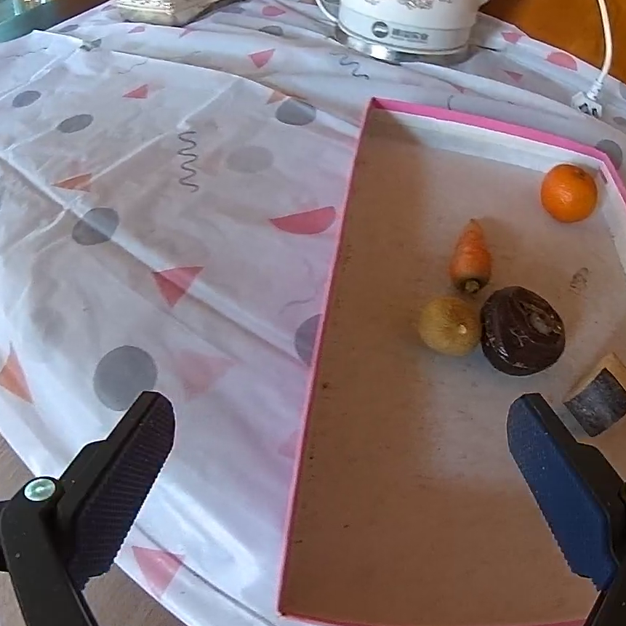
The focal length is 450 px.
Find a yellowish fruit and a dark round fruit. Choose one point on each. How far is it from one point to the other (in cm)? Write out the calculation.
Yellowish fruit: at (448, 325), depth ≈ 18.8 cm
Dark round fruit: at (522, 331), depth ≈ 18.6 cm
Offset across the image ≈ 3.4 cm
Depth offset = 18.8 - 18.6 = 0.2 cm
Total distance = √(offset across the image² + depth offset²) = √(3.4² + 0.2²) = 3.4 cm
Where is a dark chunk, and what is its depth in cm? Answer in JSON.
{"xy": [601, 392], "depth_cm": 16.3}
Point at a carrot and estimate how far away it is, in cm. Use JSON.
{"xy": [468, 254], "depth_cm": 22.0}
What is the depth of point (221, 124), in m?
0.316
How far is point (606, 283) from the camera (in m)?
0.244
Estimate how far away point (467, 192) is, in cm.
28.3
